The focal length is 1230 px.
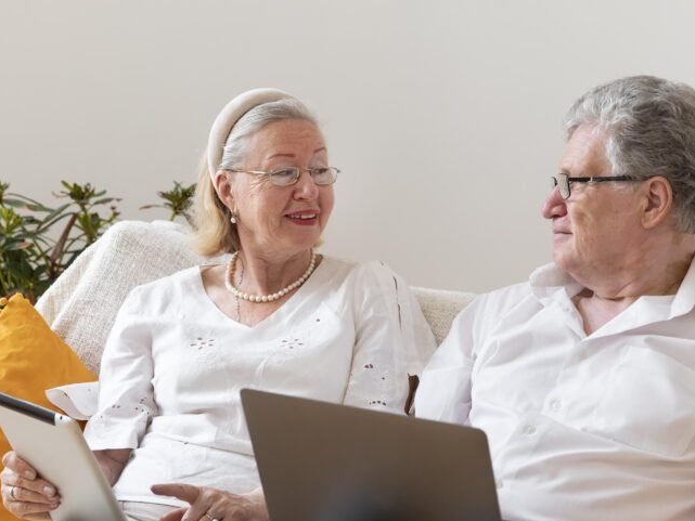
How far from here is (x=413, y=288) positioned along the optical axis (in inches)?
94.3

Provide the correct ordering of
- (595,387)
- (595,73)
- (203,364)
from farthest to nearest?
(595,73) → (203,364) → (595,387)

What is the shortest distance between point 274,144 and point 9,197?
1.88 metres

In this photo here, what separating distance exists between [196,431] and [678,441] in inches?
32.7

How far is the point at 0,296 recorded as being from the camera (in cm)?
332

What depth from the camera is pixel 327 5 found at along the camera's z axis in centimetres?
408

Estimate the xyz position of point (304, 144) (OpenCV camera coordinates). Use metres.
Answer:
(-0.08, -0.21, 2.23)

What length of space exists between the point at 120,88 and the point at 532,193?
1.36m

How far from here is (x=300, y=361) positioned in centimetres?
212

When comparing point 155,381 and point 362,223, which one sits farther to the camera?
point 362,223

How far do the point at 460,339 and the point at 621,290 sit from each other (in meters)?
0.30

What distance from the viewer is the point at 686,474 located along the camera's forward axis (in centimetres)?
171

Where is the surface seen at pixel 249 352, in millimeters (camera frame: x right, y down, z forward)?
(-170, 161, 2158)

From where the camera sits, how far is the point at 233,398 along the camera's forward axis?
2.12 meters

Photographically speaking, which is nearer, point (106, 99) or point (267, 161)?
point (267, 161)

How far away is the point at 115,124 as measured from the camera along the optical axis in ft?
13.2

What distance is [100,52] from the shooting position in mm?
3973

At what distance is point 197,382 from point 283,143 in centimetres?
45

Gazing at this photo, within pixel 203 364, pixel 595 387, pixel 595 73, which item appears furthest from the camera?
pixel 595 73

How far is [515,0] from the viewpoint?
378cm

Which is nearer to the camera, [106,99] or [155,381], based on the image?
[155,381]

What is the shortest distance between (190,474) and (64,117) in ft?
7.08

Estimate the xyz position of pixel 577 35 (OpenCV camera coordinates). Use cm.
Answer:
(68, -67, 364)
